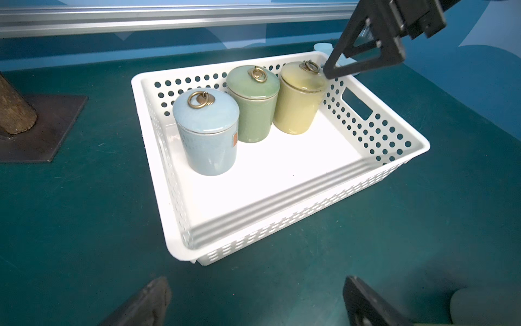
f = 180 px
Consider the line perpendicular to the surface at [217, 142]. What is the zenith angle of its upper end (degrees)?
89

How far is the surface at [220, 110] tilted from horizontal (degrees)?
14

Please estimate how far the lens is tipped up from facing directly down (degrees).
38

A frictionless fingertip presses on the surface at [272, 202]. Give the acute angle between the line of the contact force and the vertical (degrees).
2

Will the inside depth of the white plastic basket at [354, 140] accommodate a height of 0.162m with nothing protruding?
Nope.

